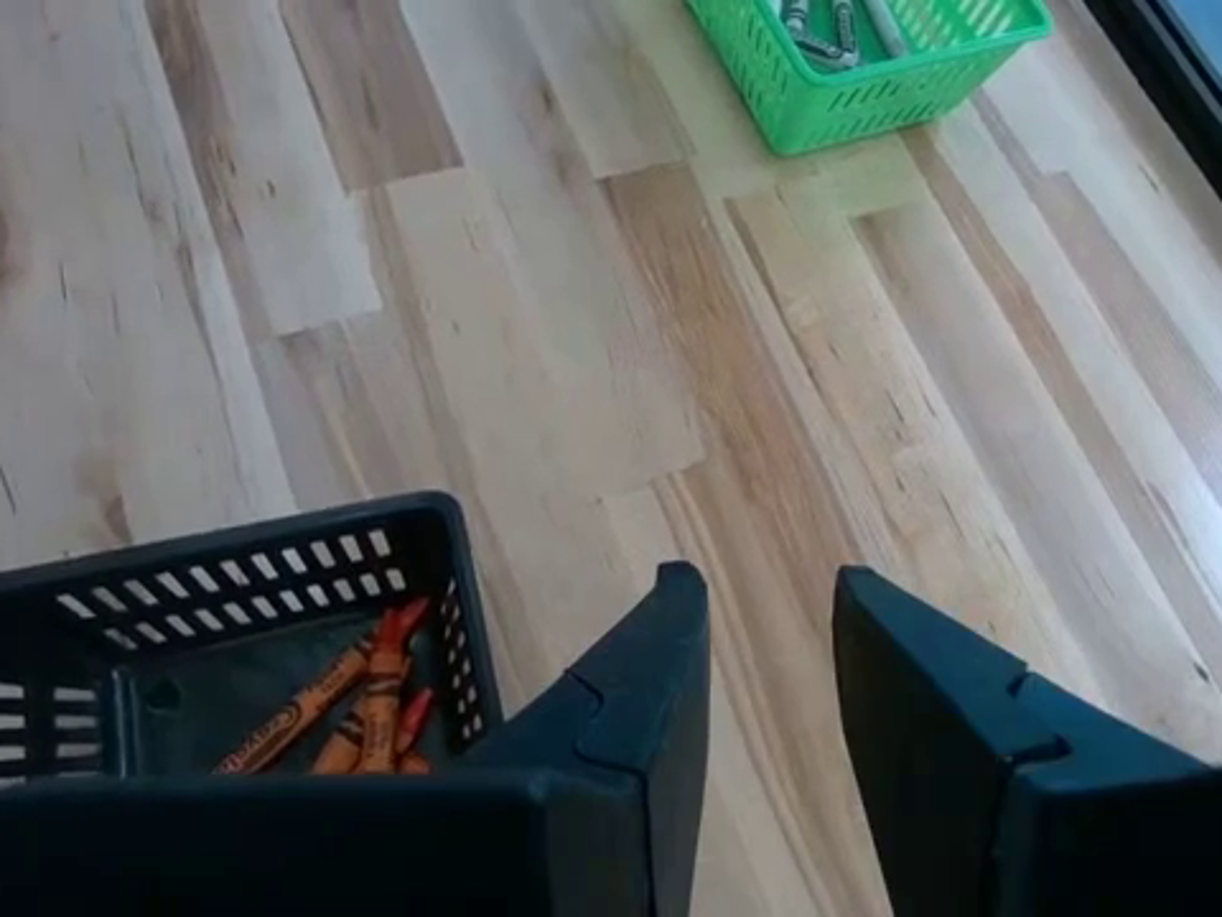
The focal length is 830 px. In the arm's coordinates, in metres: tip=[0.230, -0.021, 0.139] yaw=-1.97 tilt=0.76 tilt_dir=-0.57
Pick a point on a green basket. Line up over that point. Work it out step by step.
Green basket: pixel (818, 110)
Spot straight below the gripper: (658, 709)
Offset right in the image ≈ 0.050 m
Offset up in the image ≈ 0.206 m
Image right, in the arm's axes = (cos(yaw), sin(yaw)) = (cos(-1.97), sin(-1.97)) = (-0.389, -0.921)
Image up, in the arm's axes = (-sin(yaw), cos(yaw)) = (0.921, -0.389)
Move = offset right · image right + offset up · image up = 0.050 · (-0.389, -0.921) + 0.206 · (0.921, -0.389) = (0.170, -0.126) m
New position = tip + move = (0.230, -0.021) + (0.170, -0.126) = (0.400, -0.147) m
Length of the move = √(0.170² + (-0.126)²) = 0.212 m
Lined up already (within 0.02 m)? 0.212 ≥ 0.02, so no
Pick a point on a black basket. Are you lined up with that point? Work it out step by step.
Black basket: pixel (110, 661)
Spot straight below the gripper: (658, 709)
Offset right in the image ≈ -0.147 m
Offset up in the image ≈ 0.007 m
Image right, in the arm's axes = (cos(yaw), sin(yaw)) = (cos(-1.97), sin(-1.97)) = (-0.389, -0.921)
Image up, in the arm's axes = (-sin(yaw), cos(yaw)) = (0.921, -0.389)
Move = offset right · image right + offset up · image up = -0.147 · (-0.389, -0.921) + 0.007 · (0.921, -0.389) = (0.064, 0.133) m
New position = tip + move = (0.230, -0.021) + (0.064, 0.133) = (0.294, 0.112) m
Length of the move = √(0.064² + 0.133²) = 0.148 m
Lined up (within 0.02 m)? 0.148 ≥ 0.02, so no
